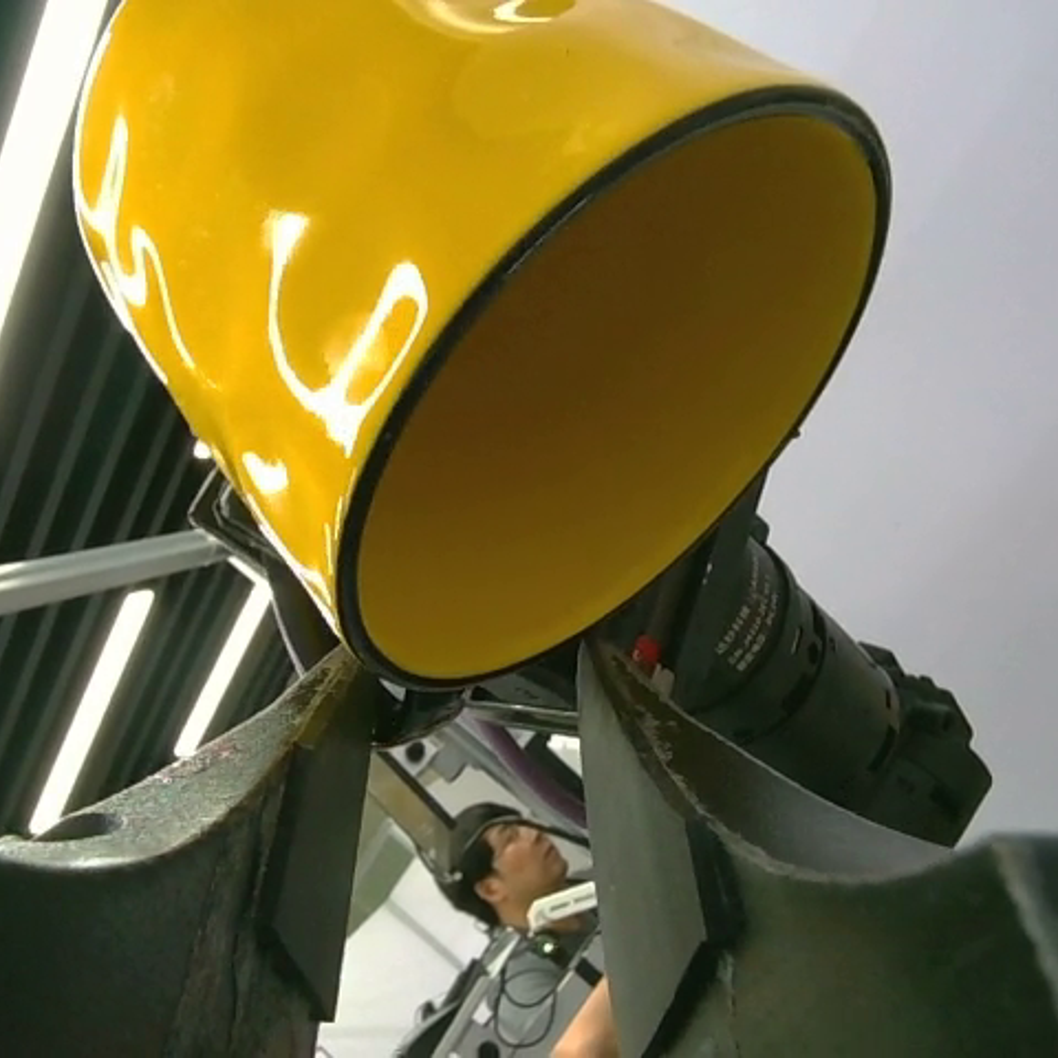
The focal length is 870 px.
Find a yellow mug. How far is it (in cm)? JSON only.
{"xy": [490, 281], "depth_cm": 6.9}
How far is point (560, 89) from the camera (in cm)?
7.5
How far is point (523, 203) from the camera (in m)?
0.070
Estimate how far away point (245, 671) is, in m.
3.371
